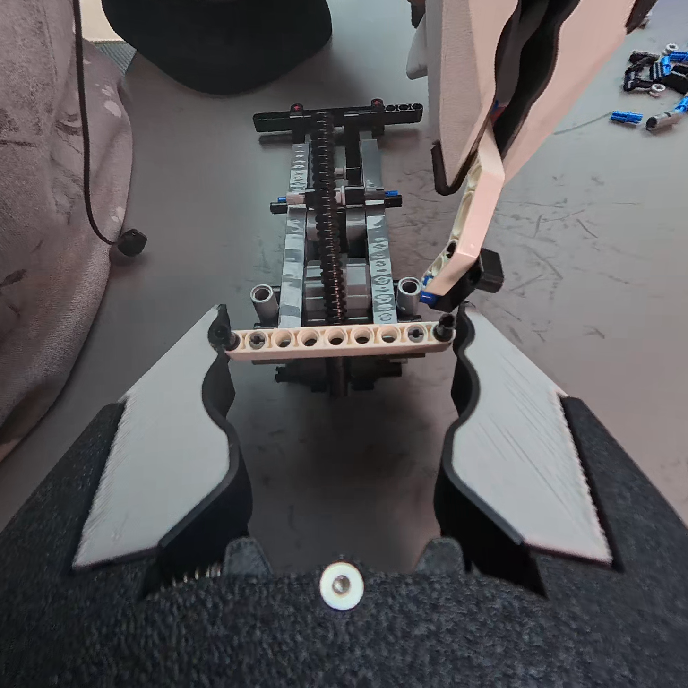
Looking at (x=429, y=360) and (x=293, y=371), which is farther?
(x=429, y=360)

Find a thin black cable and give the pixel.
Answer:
(130, 242)

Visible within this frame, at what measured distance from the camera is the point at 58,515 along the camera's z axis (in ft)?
0.212

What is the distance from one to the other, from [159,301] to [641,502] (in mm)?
203

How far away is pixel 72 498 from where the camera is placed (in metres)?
0.067

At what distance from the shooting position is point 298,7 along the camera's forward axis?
266 mm

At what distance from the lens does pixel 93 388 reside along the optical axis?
7.06 inches

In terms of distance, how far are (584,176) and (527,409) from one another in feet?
0.635

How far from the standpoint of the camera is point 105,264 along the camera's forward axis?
20.4cm

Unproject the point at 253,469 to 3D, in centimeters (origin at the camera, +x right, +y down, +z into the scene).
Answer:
(-3.8, 5.3, 16.1)

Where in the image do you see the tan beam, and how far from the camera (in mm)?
(476,221), 114 mm

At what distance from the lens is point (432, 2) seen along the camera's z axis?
0.111m

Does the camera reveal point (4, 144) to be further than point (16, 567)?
Yes

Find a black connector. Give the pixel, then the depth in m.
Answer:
(481, 273), 0.117 m

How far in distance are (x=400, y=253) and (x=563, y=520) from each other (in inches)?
6.20

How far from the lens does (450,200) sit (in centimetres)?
21.4

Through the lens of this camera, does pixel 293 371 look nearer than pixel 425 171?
Yes

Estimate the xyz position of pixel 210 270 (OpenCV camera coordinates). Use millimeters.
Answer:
(-71, -39, 203)

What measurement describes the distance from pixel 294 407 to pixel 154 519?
107mm

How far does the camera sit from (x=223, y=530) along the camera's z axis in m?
0.071
